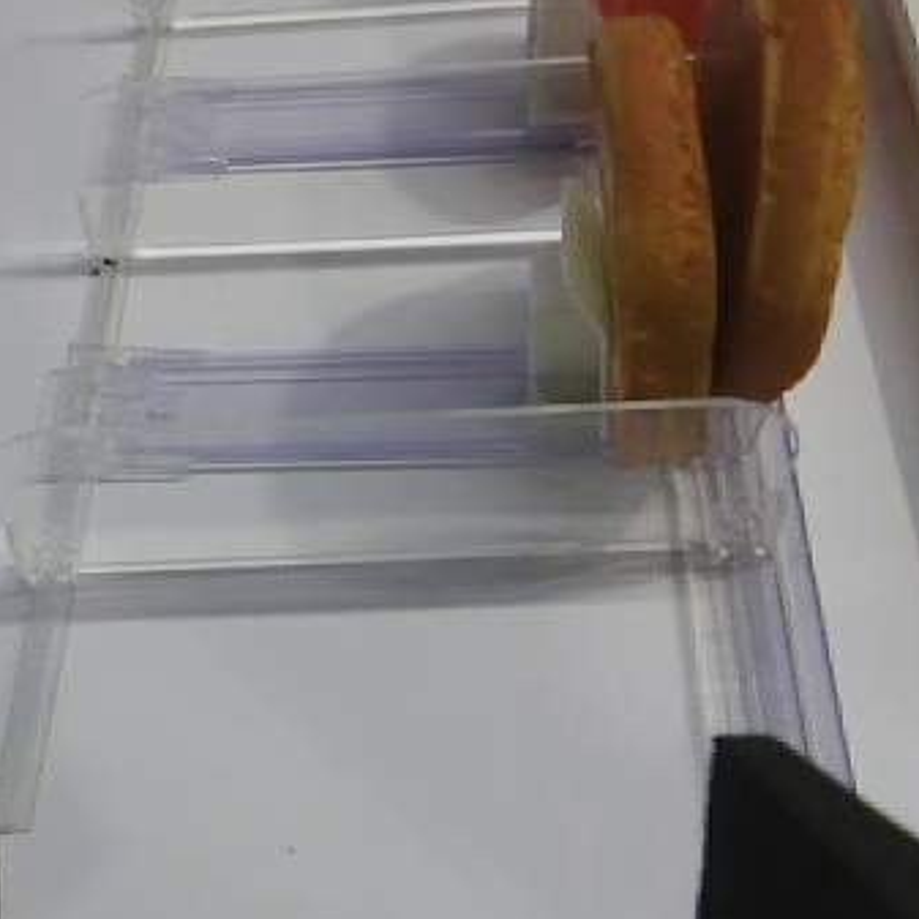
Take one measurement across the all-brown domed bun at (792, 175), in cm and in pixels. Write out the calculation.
Physical size ~ 2.9 cm
Opposite edges: (712, 180), (859, 172)
Size in the image = sqrt((859 - 712)**2 + (180 - 172)**2) = 147 px
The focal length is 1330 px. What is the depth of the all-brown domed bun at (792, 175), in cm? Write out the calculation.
Depth = focal length * physical size / size in the image = 1330 * 2.9 / 147 = 26.2 cm
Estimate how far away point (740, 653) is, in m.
0.304
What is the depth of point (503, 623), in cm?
31.4
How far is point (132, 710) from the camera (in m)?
0.309
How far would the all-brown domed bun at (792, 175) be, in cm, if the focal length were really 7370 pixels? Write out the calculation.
Depth = focal length * physical size / size in the image = 7370 * 2.9 / 147 = 145.4 cm
